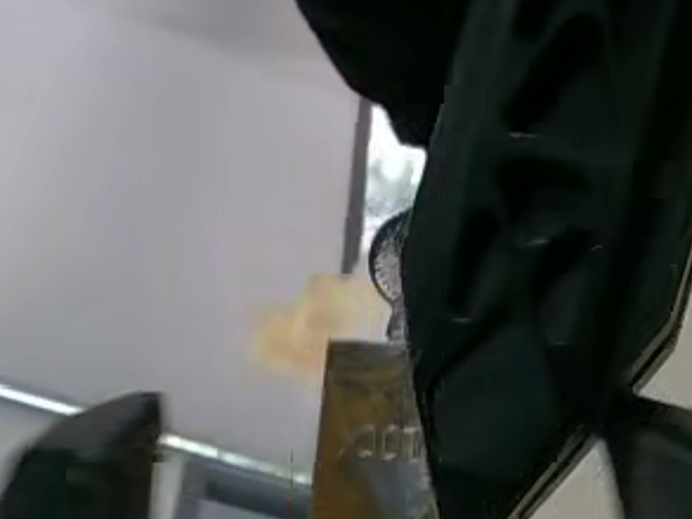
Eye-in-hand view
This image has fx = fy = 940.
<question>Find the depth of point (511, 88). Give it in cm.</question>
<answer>Looks like 9.3cm.</answer>
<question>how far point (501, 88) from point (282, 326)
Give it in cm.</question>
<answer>Roughly 61.7cm in a straight line.</answer>
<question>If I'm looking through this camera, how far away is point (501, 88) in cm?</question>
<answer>That's 9.4cm.</answer>
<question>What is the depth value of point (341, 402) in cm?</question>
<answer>Close to 10.4cm.</answer>
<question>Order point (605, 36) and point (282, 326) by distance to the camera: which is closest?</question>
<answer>That's point (605, 36).</answer>
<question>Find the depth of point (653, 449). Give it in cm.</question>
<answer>Somewhere near 9.1cm.</answer>
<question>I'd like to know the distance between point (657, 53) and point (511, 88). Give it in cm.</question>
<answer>Best guess: 1.4cm.</answer>
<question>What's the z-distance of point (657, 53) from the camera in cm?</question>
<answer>9.1cm, roughly.</answer>
